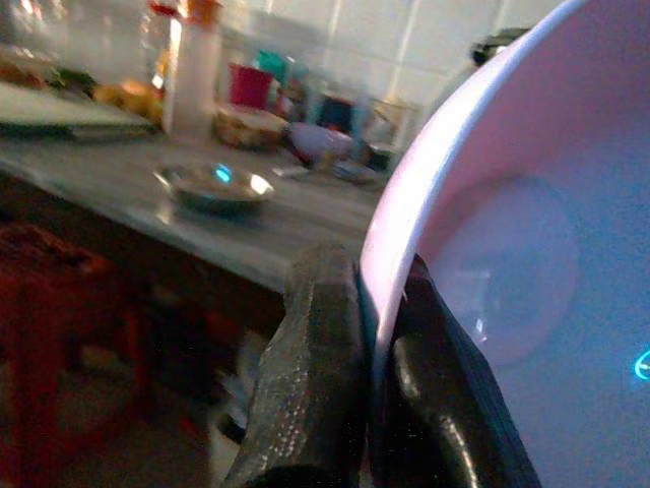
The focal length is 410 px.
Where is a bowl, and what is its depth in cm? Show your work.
Position in the image: (312, 139)
Edges: (290, 135), (345, 152)
Size in pixels = √((345 - 290)² + (152 - 135)²) = 58 px
True size ≈ 12.7 cm
Distance = focal length · true size / size in pixels = 410 · 12.7 / 58 = 89.8 cm
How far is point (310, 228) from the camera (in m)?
0.526
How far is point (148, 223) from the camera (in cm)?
44.3
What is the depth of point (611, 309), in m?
0.138
